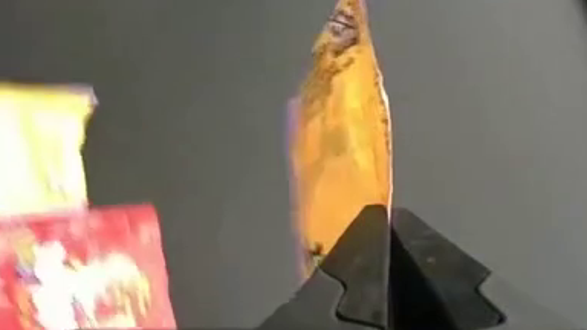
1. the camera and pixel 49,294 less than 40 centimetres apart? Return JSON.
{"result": true}
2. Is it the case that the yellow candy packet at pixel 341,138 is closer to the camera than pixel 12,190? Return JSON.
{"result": true}
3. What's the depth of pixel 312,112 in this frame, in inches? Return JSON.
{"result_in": 5.5}
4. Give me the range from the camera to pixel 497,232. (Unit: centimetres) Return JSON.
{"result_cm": 32.6}
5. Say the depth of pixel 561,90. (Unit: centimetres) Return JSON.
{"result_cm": 41.1}
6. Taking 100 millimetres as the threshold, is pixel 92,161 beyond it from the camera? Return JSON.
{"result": true}
